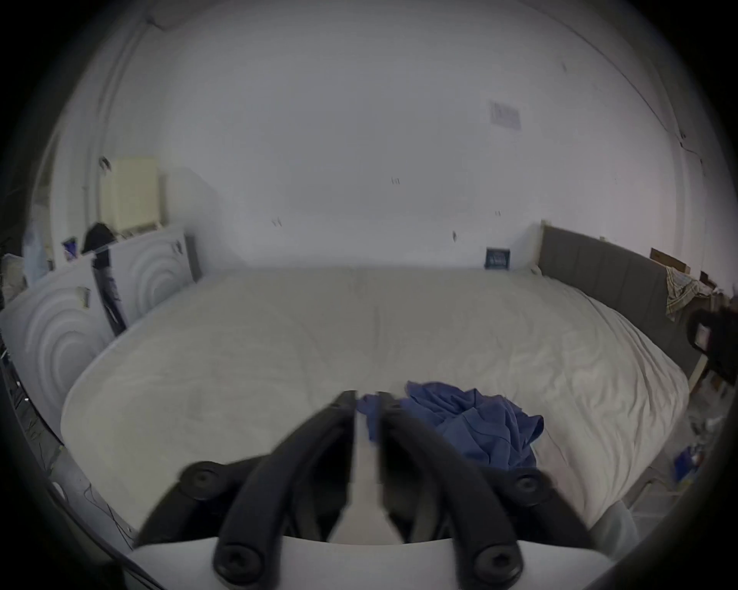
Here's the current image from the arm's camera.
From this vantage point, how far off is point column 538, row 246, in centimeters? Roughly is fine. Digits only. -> 109
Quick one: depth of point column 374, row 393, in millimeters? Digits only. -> 375
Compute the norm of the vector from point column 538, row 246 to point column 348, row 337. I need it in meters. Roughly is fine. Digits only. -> 1.31
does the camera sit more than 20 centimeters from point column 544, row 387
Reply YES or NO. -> YES.
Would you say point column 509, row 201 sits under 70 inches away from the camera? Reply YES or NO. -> YES.
